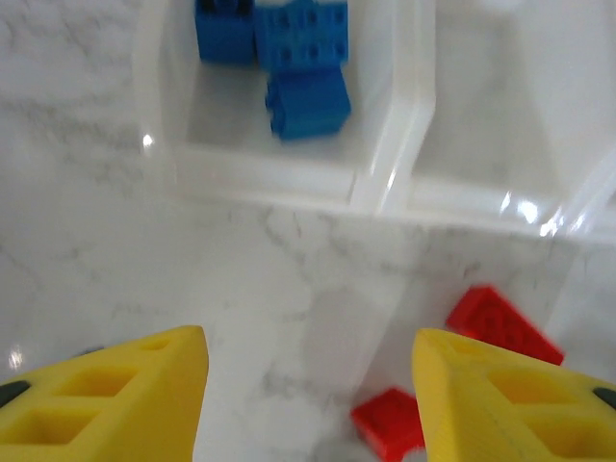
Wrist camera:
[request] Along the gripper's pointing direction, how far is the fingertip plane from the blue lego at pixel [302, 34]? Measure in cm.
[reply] Around 15.0 cm forward.
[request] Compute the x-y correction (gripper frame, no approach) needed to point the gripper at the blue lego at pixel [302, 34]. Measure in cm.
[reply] To center the blue lego at pixel [302, 34] on the tool axis, the gripper moves 0.6 cm to the left and 6.5 cm up.
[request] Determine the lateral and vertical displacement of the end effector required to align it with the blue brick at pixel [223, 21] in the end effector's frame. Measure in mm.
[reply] You'd move 48 mm to the left and 71 mm up.
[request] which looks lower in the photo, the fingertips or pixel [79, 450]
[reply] In the photo, pixel [79, 450] appears lower than the fingertips.
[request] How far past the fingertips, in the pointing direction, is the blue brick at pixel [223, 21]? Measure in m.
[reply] Something like 0.159 m.
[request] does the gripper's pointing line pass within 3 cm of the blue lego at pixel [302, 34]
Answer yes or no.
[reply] No.
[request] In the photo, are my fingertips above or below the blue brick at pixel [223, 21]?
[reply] In the photo, the fingertips are below the blue brick at pixel [223, 21].
